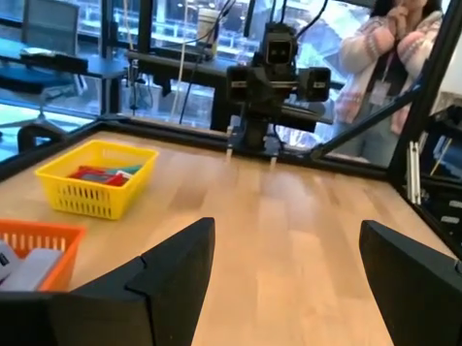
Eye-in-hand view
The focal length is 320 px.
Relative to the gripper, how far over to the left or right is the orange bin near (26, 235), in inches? 9.1 in left
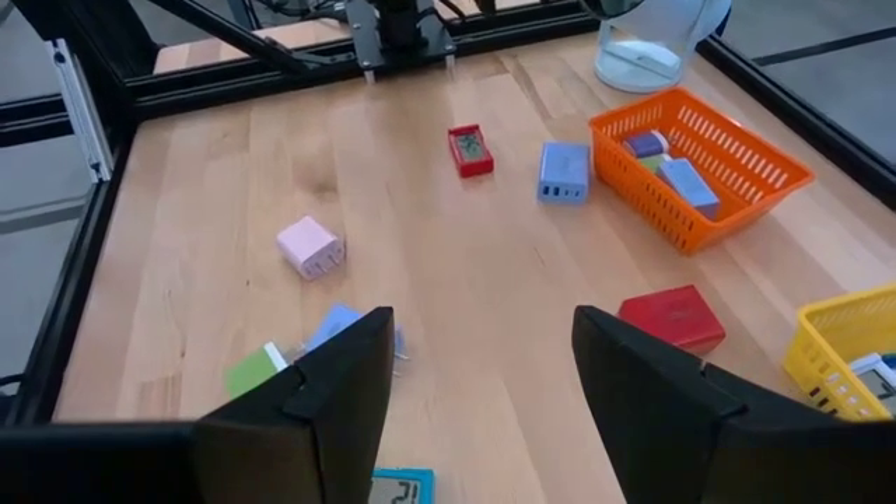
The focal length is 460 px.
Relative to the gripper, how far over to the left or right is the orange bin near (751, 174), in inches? 10.3 in right
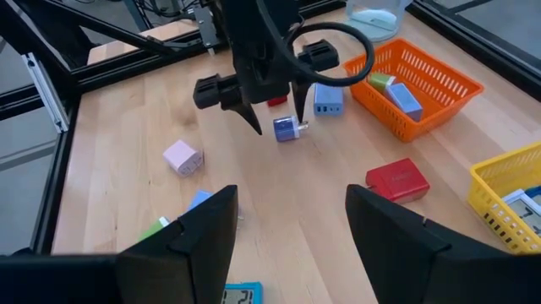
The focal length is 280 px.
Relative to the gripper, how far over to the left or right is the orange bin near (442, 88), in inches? 9.5 in right
